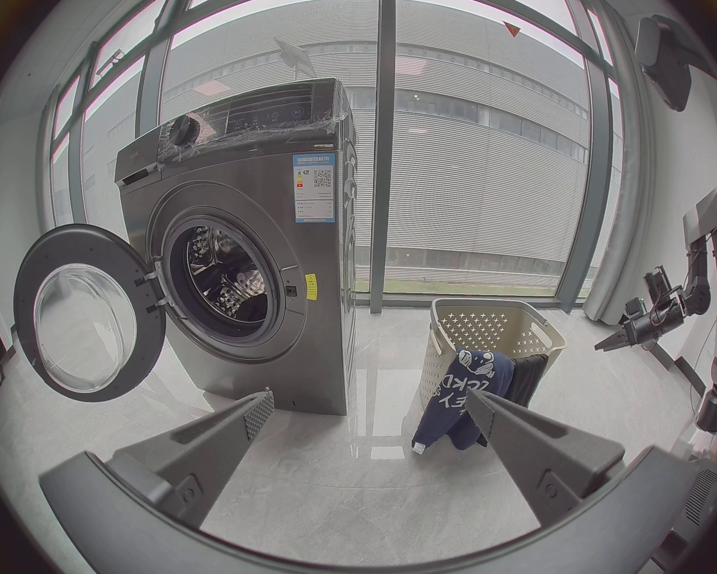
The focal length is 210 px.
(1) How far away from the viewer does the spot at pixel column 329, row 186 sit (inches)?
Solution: 11.9 in.
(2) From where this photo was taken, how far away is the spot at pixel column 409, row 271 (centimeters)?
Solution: 121.5 cm.
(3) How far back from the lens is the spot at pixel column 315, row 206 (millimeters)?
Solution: 318 mm.
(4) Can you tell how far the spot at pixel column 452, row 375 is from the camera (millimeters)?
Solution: 396 mm.
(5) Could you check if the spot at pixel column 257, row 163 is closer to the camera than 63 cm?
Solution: Yes.
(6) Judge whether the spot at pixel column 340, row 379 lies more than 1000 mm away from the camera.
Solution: No.
